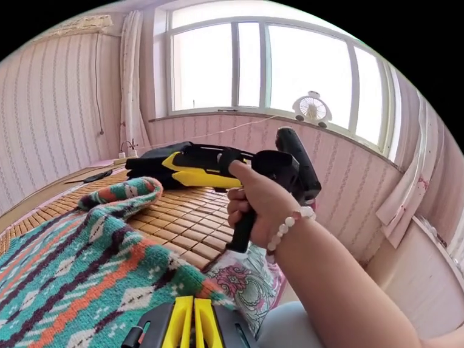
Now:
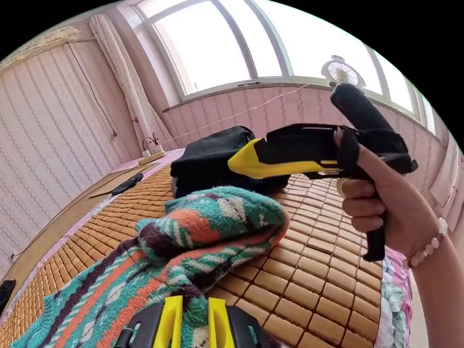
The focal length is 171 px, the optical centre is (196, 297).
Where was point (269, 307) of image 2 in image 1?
[150, 232]
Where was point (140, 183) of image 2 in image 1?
[108, 177]
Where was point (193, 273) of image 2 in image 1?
[109, 210]
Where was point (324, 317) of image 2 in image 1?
[183, 237]
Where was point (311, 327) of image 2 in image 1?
[172, 240]
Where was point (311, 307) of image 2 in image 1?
[177, 233]
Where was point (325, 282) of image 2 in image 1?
[195, 224]
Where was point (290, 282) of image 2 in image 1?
[170, 223]
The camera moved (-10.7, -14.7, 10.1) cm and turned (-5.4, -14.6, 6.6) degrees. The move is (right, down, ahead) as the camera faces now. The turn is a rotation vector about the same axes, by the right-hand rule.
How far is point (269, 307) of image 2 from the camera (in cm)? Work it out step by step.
In image 1: (150, 232)
Lens distortion: too large to triangulate
Estimated depth ≈ 18.6 cm
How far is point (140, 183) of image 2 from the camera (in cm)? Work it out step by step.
In image 1: (108, 177)
Lens distortion: too large to triangulate
Estimated depth ≈ 65.6 cm
